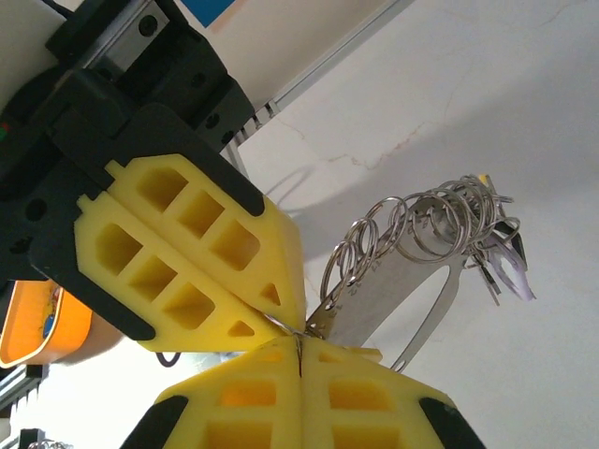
The range from the camera to the spot at column 530, row 211 is 13.3 inches.
Seen from the camera, the spot at column 547, row 131 lies at a depth of 14.1 inches.
The camera depth at the spot at column 255, row 81 is 25.5 inches.
